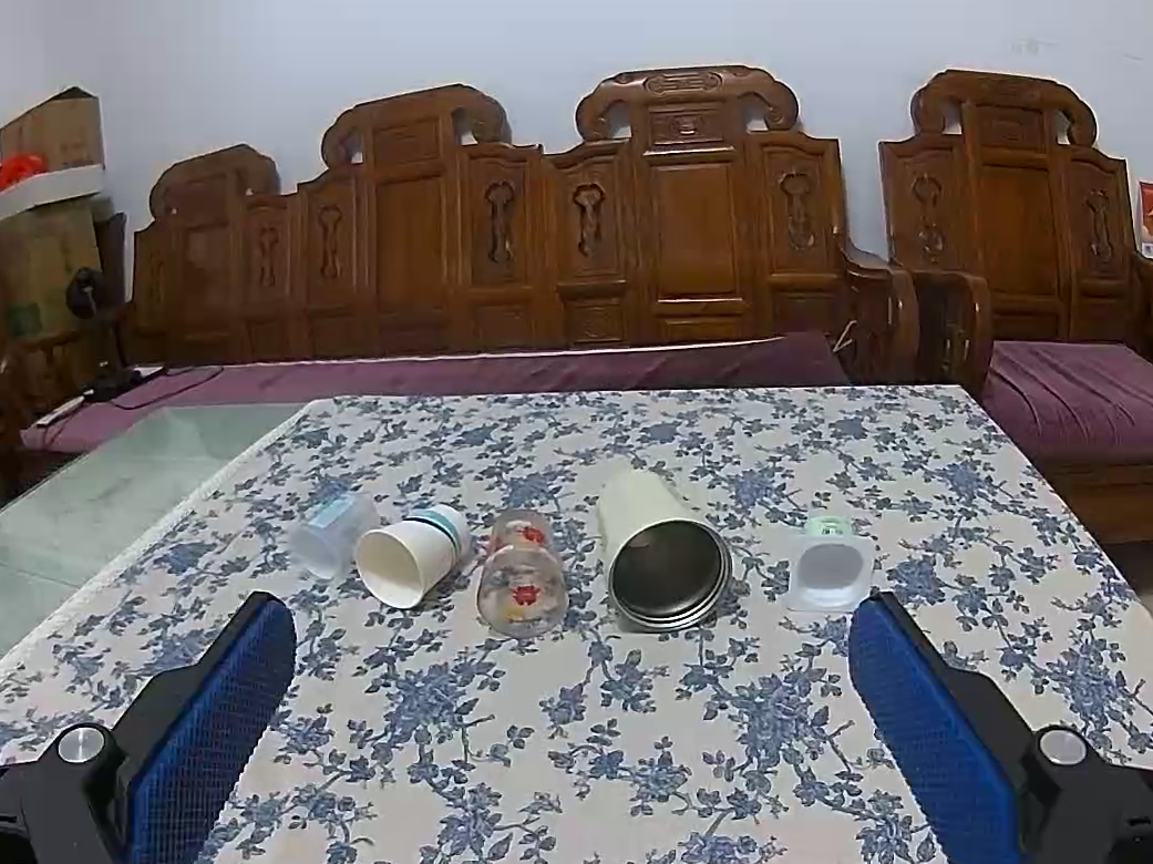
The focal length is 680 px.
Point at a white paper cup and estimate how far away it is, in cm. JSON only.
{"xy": [399, 562], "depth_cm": 52.5}
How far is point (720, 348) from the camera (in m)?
1.476
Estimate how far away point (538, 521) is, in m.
0.557
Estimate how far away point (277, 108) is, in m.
1.705
